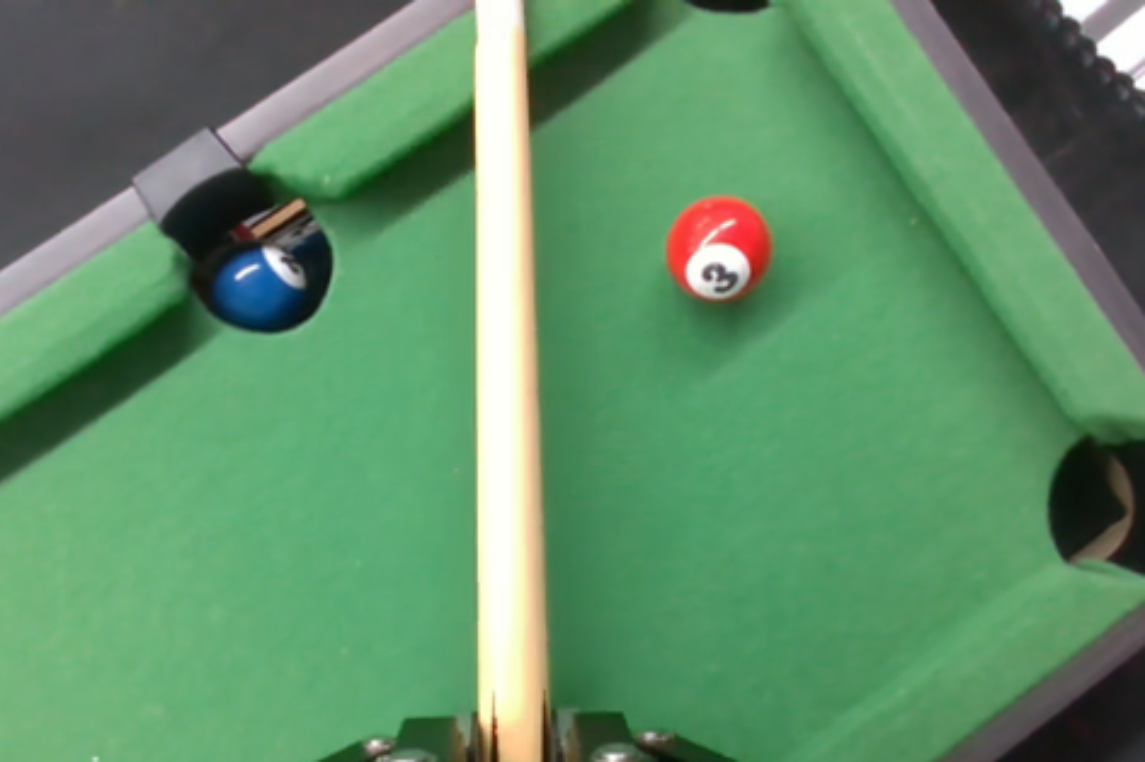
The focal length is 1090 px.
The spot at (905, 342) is 0 cm above the table.
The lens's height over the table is 28 cm.
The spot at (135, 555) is 0 cm above the table.
